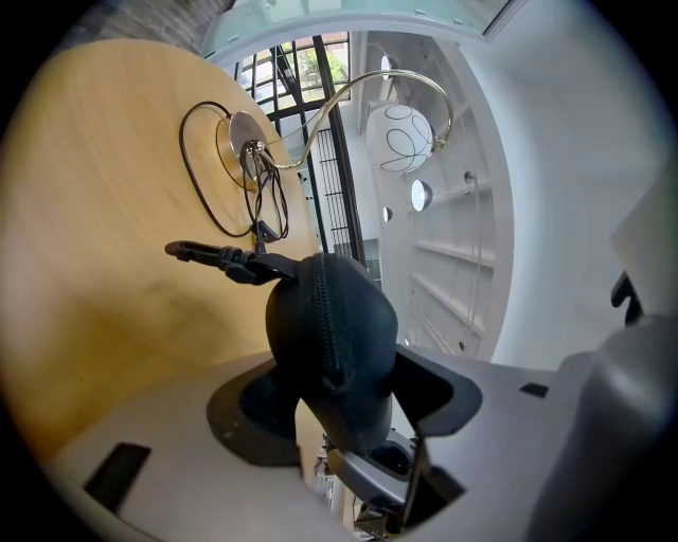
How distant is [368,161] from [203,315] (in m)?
6.127

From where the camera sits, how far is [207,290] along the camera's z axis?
157 mm

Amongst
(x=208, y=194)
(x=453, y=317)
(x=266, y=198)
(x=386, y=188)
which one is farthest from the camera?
(x=386, y=188)

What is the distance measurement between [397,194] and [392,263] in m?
2.497

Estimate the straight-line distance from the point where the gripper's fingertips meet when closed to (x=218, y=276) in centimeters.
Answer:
18.7

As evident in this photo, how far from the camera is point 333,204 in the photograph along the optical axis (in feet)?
18.289

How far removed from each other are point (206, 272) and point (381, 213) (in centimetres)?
592.1

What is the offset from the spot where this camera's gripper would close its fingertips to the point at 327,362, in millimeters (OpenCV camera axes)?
(-14, -12, -44)

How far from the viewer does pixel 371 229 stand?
5770 millimetres

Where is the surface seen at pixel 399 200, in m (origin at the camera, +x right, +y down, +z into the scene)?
(2.028, -2.457, 5.148)

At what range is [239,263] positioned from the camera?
75 mm

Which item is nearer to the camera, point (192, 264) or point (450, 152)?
point (192, 264)

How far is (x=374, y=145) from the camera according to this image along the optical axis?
23.7 cm

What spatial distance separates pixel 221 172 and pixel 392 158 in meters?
0.280

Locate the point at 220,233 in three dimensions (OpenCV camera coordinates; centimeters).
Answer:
(-16.8, -5.2, 18.9)

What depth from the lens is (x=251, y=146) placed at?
0.214 metres

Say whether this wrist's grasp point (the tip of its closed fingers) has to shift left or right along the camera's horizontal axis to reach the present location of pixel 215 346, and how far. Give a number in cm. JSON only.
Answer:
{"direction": "left", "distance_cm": 15.8}

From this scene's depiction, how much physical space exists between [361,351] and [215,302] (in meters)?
0.192

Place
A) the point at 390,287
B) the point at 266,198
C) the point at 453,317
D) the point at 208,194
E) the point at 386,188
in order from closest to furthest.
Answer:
the point at 208,194
the point at 266,198
the point at 453,317
the point at 386,188
the point at 390,287

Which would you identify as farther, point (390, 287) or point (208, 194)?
point (390, 287)

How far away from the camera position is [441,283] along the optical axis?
411.6 cm

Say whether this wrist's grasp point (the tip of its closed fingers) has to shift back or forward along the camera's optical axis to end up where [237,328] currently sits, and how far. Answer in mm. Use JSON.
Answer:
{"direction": "forward", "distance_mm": 87}

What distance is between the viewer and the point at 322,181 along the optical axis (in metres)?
5.271

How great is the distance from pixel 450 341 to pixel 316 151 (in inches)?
285.92

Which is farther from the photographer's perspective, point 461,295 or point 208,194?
point 461,295

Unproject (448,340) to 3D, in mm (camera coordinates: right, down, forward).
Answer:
(2893, 1888, 3670)

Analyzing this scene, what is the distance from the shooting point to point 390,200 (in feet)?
17.107
